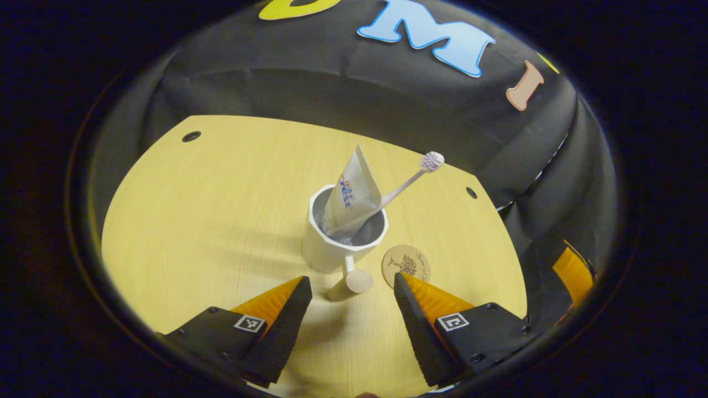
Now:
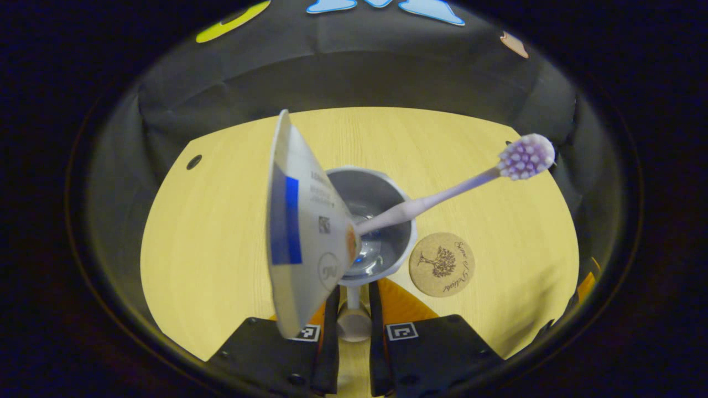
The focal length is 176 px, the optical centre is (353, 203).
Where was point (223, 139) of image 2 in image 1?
[226, 124]
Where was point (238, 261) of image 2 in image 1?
[227, 242]
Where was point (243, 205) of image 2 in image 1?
[241, 191]
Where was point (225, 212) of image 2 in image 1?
[221, 193]
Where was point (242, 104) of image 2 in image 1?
[255, 98]
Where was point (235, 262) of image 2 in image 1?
[224, 243]
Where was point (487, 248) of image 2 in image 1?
[440, 262]
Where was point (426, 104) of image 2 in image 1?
[408, 144]
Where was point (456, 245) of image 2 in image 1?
[417, 256]
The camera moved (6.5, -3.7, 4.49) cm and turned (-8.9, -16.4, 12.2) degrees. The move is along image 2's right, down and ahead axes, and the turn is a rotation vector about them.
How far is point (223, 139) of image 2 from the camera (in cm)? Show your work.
Same point in image 1: (226, 124)
Lens distortion: too large to triangulate
Depth ≈ 36.4 cm
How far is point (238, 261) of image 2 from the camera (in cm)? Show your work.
Same point in image 1: (227, 242)
Lens distortion: too large to triangulate
Depth ≈ 19.9 cm
